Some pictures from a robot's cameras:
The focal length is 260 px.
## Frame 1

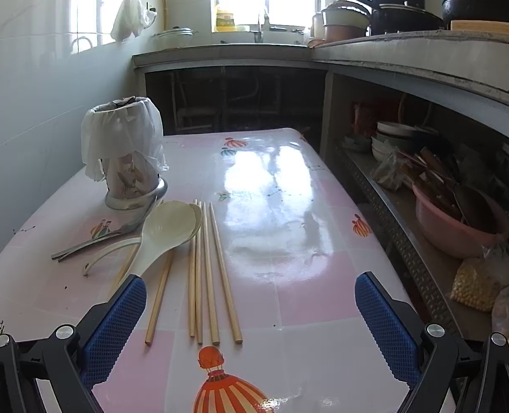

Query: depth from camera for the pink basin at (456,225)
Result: It's 38.2 cm away.
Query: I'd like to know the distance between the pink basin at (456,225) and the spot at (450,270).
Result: I'd say 9.6 cm.
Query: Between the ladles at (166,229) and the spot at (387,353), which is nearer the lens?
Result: The spot at (387,353).
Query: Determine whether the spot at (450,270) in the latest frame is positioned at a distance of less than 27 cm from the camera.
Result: No
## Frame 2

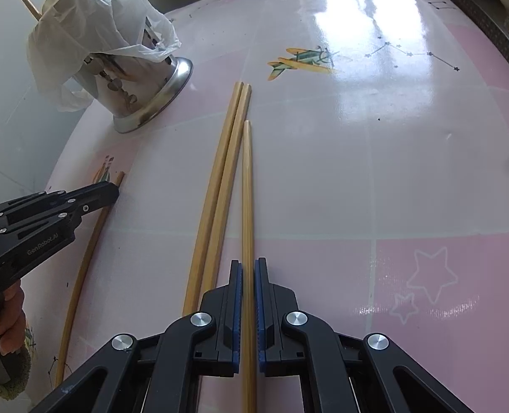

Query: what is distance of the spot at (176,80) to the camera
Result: The camera is 24.1 cm from the spot at (176,80).
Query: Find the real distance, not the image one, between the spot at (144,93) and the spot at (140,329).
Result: They're about 21.6 cm apart.
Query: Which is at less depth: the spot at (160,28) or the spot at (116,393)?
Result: The spot at (116,393) sits closer.
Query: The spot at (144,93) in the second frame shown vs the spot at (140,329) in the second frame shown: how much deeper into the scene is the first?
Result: by 8.6 cm
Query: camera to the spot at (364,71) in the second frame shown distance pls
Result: 15.7 cm from the camera.
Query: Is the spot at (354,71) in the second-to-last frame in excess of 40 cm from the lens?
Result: Yes
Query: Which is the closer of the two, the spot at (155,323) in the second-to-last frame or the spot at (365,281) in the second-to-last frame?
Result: That would be the spot at (365,281) in the second-to-last frame.
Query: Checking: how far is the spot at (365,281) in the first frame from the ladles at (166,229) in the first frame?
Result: About 26.0 cm.
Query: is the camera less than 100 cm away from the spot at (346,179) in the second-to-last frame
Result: No
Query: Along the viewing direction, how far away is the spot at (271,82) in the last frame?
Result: Roughly 19.0 cm from the viewpoint.
